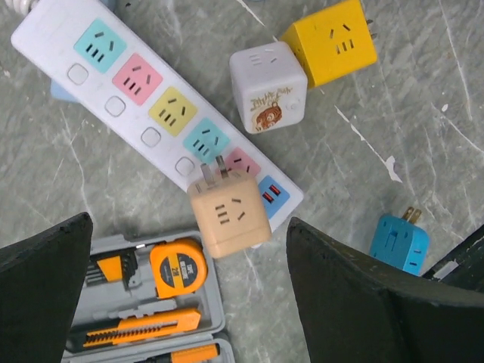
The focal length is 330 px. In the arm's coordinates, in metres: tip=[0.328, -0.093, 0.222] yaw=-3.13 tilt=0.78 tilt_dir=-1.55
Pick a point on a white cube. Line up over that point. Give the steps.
White cube: pixel (266, 71)
Going straight down, the gripper lands at: (197, 186)
Offset right in the image ≈ 0.058 m
Offset up in the image ≈ 0.098 m
Image right, in the arm's axes = (cos(yaw), sin(yaw)) = (cos(-3.13), sin(-3.13)) = (-1.000, -0.012)
Image up, in the arm's axes = (-sin(yaw), cos(yaw)) = (0.012, -1.000)
Move = offset right × image right + offset up × image up = 0.058 × (-1.000, -0.012) + 0.098 × (0.012, -1.000) = (-0.057, -0.099) m
New position = tip + move = (0.328, -0.093) + (-0.057, -0.099) = (0.271, -0.192) m
Distance to move = √((-0.057)² + (-0.099)²) = 0.114 m
Already lined up (within 0.02 m)? 0.114 ≥ 0.02, so no
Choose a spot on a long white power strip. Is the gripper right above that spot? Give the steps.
Long white power strip: pixel (70, 37)
Going straight down, the gripper lands at: (197, 186)
Offset right in the image ≈ -0.111 m
Offset up in the image ≈ 0.128 m
Image right, in the arm's axes = (cos(yaw), sin(yaw)) = (cos(-3.13), sin(-3.13)) = (-1.000, -0.012)
Image up, in the arm's axes = (-sin(yaw), cos(yaw)) = (0.012, -1.000)
Move = offset right × image right + offset up × image up = -0.111 × (-1.000, -0.012) + 0.128 × (0.012, -1.000) = (0.113, -0.127) m
New position = tip + move = (0.328, -0.093) + (0.113, -0.127) = (0.441, -0.220) m
Distance to move = √(0.113² + (-0.127)²) = 0.170 m
Lined up (within 0.02 m)? 0.170 ≥ 0.02, so no
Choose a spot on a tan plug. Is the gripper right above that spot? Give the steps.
Tan plug: pixel (224, 193)
Going straight down, the gripper lands at: (197, 186)
Offset right in the image ≈ 0.022 m
Offset up in the image ≈ -0.002 m
Image right, in the arm's axes = (cos(yaw), sin(yaw)) = (cos(-3.13), sin(-3.13)) = (-1.000, -0.012)
Image up, in the arm's axes = (-sin(yaw), cos(yaw)) = (0.012, -1.000)
Move = offset right × image right + offset up × image up = 0.022 × (-1.000, -0.012) + (-0.002) × (0.012, -1.000) = (-0.022, 0.002) m
New position = tip + move = (0.328, -0.093) + (-0.022, 0.002) = (0.306, -0.091) m
Distance to move = √((-0.022)² + 0.002²) = 0.022 m
Lined up (within 0.02 m)? 0.022 ≥ 0.02, so no
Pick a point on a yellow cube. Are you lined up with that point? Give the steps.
Yellow cube: pixel (329, 41)
Going straight down, the gripper lands at: (197, 186)
Offset right in the image ≈ 0.113 m
Offset up in the image ≈ 0.127 m
Image right, in the arm's axes = (cos(yaw), sin(yaw)) = (cos(-3.13), sin(-3.13)) = (-1.000, -0.012)
Image up, in the arm's axes = (-sin(yaw), cos(yaw)) = (0.012, -1.000)
Move = offset right × image right + offset up × image up = 0.113 × (-1.000, -0.012) + 0.127 × (0.012, -1.000) = (-0.111, -0.128) m
New position = tip + move = (0.328, -0.093) + (-0.111, -0.128) = (0.217, -0.221) m
Distance to move = √((-0.111)² + (-0.128)²) = 0.169 m
Lined up (within 0.02 m)? 0.169 ≥ 0.02, so no
